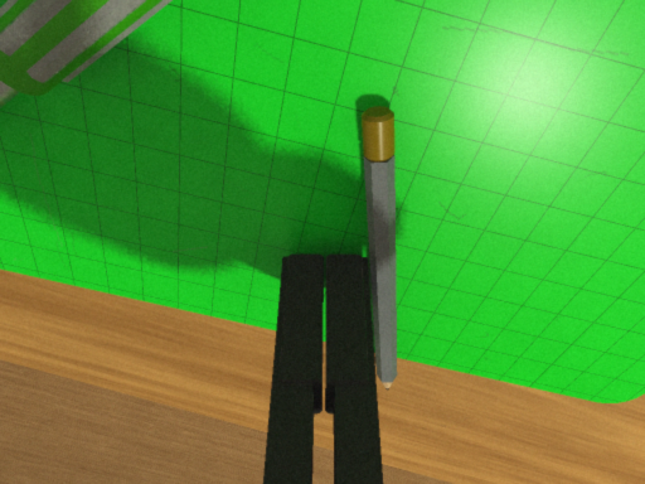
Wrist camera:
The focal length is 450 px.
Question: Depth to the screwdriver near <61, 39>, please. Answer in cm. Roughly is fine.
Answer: ~9 centimeters.

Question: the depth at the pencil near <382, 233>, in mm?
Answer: ~132 millimeters.

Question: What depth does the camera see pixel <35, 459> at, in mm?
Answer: ~2078 millimeters.

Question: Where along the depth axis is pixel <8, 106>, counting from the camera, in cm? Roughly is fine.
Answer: ~13 centimeters.

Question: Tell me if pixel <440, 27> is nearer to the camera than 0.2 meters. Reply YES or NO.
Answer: YES.

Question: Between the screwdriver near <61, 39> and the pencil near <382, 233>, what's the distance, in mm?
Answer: ~91 millimeters.

